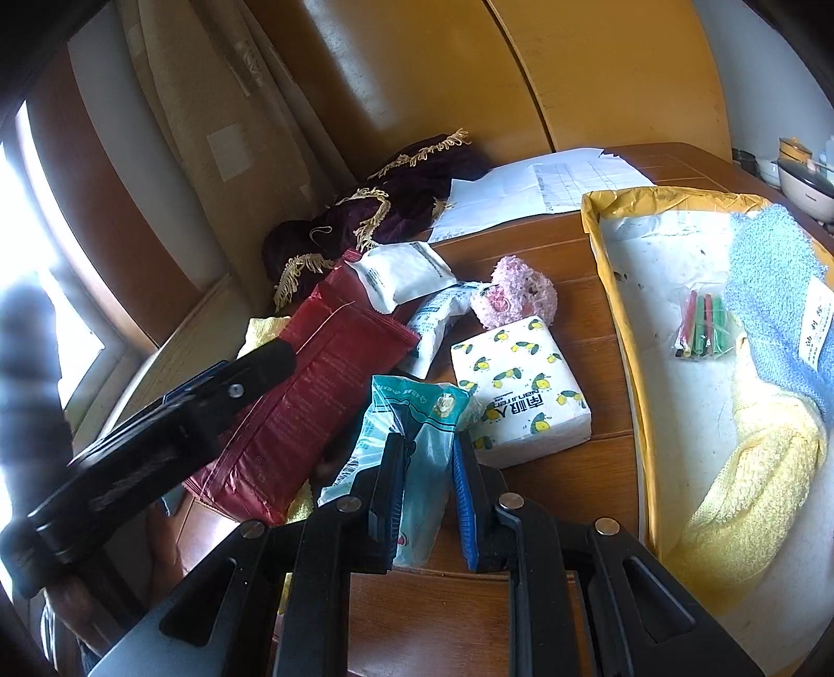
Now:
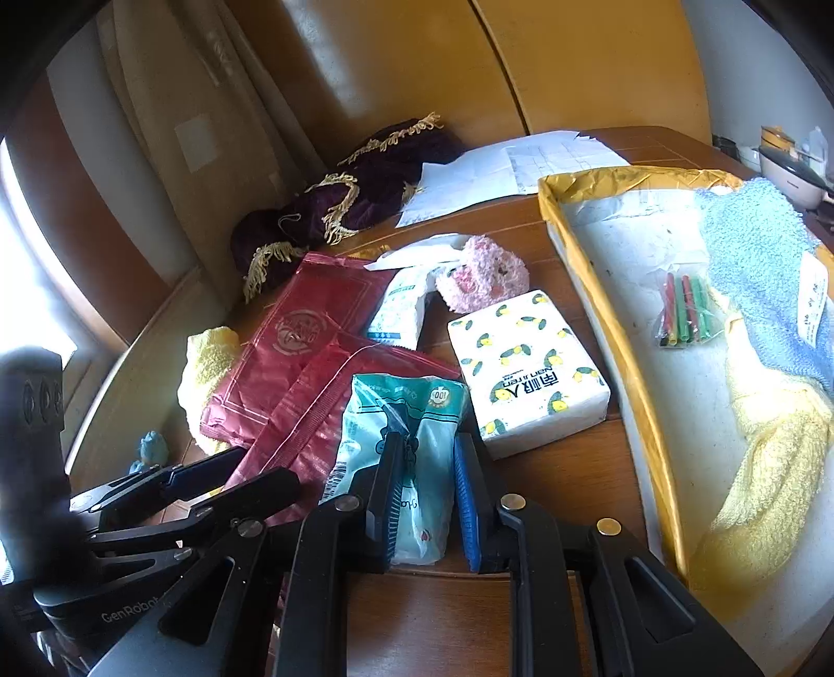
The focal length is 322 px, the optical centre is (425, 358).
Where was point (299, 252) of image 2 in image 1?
[331, 264]
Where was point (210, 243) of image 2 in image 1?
[242, 251]
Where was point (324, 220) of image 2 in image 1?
[356, 233]
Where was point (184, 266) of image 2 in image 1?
[215, 273]
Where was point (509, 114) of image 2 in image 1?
[535, 131]
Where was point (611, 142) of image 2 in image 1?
[634, 161]
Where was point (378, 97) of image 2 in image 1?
[407, 112]
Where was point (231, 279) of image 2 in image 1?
[262, 288]
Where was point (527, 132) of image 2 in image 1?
[552, 149]
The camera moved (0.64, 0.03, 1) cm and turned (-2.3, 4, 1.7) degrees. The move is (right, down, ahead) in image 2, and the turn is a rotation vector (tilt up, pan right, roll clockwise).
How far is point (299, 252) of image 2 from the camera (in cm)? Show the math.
In image 1: (331, 264)
Lens distortion: too large to triangulate
Estimated depth ~ 40.7 cm
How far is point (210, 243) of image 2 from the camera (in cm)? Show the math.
In image 1: (242, 251)
Lens distortion: too large to triangulate
Estimated depth ~ 36.5 cm
